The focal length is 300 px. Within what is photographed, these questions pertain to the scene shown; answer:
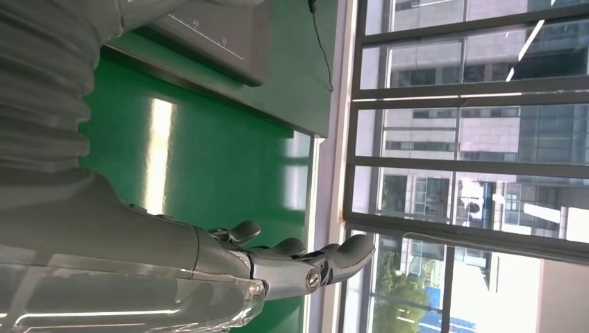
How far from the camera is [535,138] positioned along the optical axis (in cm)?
219.2

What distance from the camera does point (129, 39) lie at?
1.085 ft

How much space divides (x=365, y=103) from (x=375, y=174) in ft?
2.254

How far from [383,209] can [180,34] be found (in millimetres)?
2593

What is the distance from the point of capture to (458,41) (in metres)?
2.523

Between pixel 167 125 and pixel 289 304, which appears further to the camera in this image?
pixel 289 304

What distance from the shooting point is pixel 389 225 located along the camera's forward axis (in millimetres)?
2642

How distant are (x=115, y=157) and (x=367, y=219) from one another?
2584mm

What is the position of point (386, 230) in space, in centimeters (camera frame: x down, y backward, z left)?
(53.6, -264.7, -82.4)

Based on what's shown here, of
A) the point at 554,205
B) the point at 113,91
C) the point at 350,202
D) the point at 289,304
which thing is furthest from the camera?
the point at 350,202

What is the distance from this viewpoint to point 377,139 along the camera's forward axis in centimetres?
278.1

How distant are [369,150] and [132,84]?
2604 millimetres

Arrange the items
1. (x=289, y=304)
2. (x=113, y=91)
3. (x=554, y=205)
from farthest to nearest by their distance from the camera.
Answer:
(x=554, y=205)
(x=289, y=304)
(x=113, y=91)

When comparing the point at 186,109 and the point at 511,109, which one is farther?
the point at 511,109

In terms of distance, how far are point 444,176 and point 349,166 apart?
0.835 m

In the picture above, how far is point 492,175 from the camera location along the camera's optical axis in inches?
90.81

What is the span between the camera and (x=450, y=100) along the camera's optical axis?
2.499m

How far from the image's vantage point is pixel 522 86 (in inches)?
89.15

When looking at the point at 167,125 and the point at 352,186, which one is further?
the point at 352,186

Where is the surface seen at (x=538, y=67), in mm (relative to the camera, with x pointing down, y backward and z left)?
(-775, -2228, -1846)

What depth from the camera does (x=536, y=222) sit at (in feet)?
6.986

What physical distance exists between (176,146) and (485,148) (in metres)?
2.550

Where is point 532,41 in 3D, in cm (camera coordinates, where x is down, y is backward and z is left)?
(-98.3, -226.3, -182.6)
